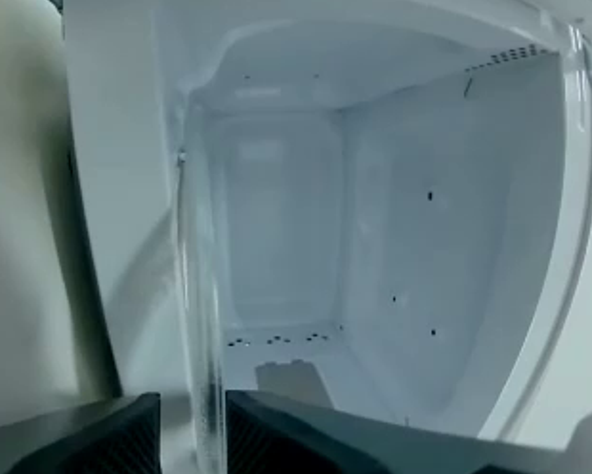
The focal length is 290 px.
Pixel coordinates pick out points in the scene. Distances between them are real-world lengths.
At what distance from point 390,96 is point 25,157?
0.255 metres

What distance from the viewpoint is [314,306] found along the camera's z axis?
36.8 centimetres

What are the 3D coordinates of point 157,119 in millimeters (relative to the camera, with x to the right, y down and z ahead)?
(-47, -44, 92)

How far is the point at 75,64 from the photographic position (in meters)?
0.077

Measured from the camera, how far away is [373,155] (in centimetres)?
27.1

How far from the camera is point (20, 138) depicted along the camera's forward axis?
0.074m

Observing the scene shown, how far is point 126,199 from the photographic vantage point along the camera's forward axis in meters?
0.091

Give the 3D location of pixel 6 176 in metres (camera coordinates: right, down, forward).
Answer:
(-0.098, -0.024, 0.066)

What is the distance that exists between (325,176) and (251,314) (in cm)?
18.8

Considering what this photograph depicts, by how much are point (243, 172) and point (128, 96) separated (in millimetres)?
233

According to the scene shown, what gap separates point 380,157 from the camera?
0.859 feet

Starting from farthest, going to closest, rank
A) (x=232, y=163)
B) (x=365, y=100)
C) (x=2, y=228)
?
(x=232, y=163) → (x=365, y=100) → (x=2, y=228)

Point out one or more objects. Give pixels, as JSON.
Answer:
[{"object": "clear glass turntable plate", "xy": [197, 341]}]

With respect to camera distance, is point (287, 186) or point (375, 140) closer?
point (375, 140)

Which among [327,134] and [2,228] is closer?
[2,228]

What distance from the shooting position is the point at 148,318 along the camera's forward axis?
9.9cm

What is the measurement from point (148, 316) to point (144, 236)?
32mm

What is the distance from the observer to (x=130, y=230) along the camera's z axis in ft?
0.306
